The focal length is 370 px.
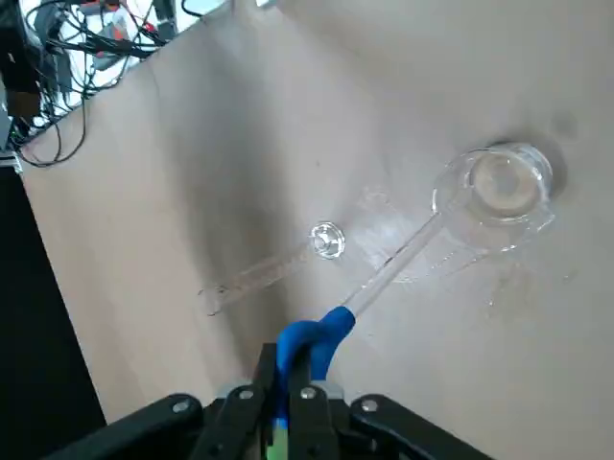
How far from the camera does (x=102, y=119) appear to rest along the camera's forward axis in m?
0.857

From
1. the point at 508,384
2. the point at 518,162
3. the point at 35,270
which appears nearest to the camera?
the point at 518,162

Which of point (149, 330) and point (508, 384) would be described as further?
point (149, 330)

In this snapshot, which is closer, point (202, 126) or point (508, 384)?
point (508, 384)

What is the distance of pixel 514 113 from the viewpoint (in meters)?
0.388

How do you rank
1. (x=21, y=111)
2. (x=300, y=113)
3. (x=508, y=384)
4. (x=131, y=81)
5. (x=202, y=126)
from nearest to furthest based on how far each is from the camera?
1. (x=508, y=384)
2. (x=300, y=113)
3. (x=202, y=126)
4. (x=131, y=81)
5. (x=21, y=111)

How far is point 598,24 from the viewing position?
0.335 meters

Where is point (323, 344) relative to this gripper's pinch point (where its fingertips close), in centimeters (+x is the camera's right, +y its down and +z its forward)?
(1.5, -0.6, 0.2)

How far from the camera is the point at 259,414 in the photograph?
0.101 meters

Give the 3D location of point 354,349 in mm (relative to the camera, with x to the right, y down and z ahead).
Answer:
(74, 190, 597)

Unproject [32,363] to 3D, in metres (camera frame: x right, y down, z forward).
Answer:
(-0.927, 0.444, 1.237)

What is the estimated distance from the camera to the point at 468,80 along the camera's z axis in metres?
0.405

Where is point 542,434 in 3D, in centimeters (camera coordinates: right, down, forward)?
(29.1, 25.3, 45.9)

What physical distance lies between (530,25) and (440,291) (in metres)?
0.312

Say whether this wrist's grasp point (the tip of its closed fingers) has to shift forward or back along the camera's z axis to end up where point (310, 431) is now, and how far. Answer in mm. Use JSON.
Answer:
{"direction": "back", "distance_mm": 71}

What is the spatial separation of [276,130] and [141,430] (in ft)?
1.717

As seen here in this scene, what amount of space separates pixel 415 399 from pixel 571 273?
0.940 feet

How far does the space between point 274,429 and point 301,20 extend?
0.518 m

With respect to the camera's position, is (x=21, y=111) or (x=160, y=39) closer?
(x=160, y=39)

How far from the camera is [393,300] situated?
53.2 cm

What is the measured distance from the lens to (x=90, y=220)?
3.349 feet

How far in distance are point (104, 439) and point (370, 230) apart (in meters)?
0.458

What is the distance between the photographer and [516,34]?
0.370 metres

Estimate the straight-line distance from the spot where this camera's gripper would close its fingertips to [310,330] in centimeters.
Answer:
1.6

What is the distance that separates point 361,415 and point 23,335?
4.954ft

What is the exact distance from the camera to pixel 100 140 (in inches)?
34.88

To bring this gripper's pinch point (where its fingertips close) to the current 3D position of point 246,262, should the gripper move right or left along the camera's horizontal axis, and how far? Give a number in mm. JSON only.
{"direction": "left", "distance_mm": 107}
